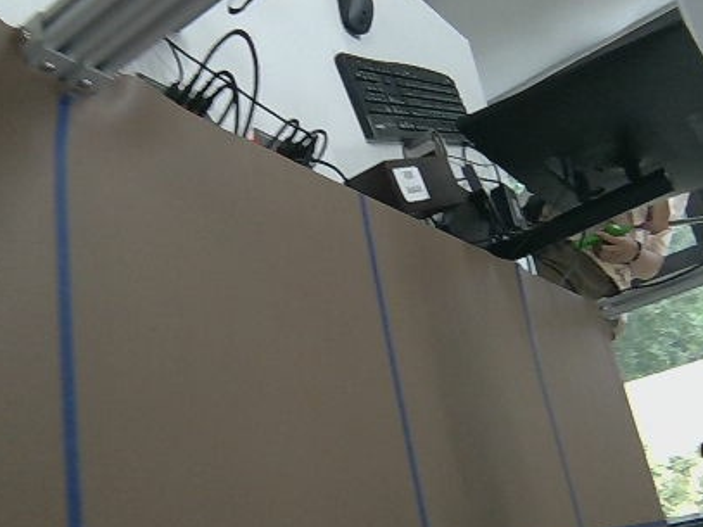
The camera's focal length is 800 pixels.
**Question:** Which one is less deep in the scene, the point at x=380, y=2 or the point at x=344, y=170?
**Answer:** point at x=344, y=170

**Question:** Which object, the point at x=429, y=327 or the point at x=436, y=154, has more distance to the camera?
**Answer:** point at x=436, y=154

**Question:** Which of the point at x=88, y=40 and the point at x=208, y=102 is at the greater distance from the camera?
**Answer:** point at x=208, y=102

